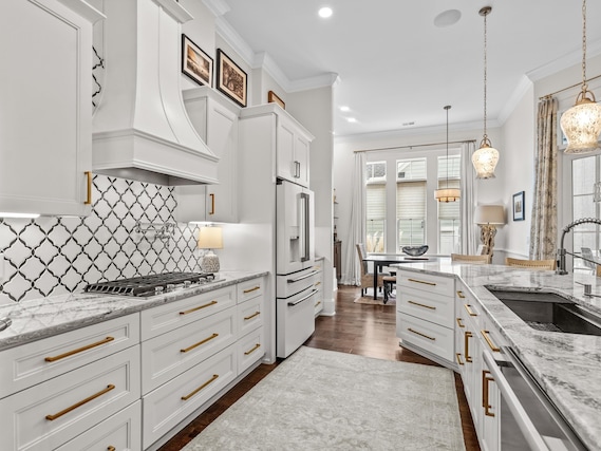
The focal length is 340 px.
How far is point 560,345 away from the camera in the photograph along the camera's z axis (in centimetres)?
102

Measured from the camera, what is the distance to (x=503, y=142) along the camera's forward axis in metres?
6.68

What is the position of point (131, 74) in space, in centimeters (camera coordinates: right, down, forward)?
(-101, -91, 202)

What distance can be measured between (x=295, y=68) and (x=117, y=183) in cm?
328

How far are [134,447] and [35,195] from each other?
4.26 ft

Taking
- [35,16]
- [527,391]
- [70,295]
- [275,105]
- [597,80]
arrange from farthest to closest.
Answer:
[597,80] → [275,105] → [70,295] → [35,16] → [527,391]

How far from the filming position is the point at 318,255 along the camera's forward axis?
5.04 m

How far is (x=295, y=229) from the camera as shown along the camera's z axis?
3.38 m

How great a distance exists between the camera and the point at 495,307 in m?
1.52

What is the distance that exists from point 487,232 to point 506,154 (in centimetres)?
158

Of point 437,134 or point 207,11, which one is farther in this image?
point 437,134

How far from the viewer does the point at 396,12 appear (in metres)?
3.47

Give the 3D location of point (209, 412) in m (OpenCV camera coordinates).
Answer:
(-0.61, 1.26, 2.27)

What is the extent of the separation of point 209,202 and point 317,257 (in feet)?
8.02

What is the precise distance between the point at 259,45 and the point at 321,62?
2.93ft

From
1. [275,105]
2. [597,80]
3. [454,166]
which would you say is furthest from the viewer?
[454,166]

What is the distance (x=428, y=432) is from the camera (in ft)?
6.63

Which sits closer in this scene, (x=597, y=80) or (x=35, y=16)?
(x=35, y=16)

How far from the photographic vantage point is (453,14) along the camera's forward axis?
3.49 meters

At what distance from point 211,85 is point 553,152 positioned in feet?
14.7

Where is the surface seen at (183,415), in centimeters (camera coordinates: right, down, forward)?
(-70, 114, 202)

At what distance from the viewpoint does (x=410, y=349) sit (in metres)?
3.37

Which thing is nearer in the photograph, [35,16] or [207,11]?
[35,16]
